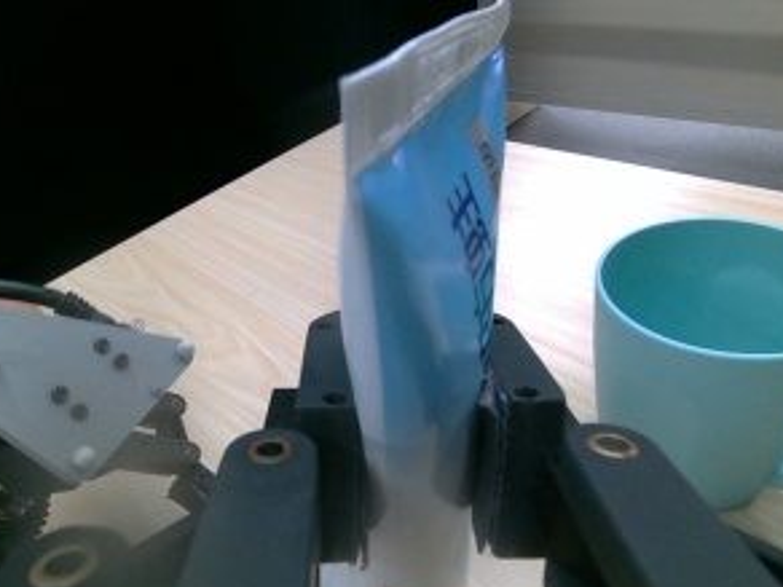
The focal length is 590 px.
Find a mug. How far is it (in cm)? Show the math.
Pixel: (736, 306)
Edge pixels: (757, 223), (757, 491)
Size in the image = 491 - 223 = 268 px
True size ≈ 10.9 cm
Depth = focal length × true size / size in the image = 590 × 10.9 / 268 = 24.0 cm
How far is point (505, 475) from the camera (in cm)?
7.9
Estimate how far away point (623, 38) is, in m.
1.420
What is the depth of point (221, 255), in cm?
51.0
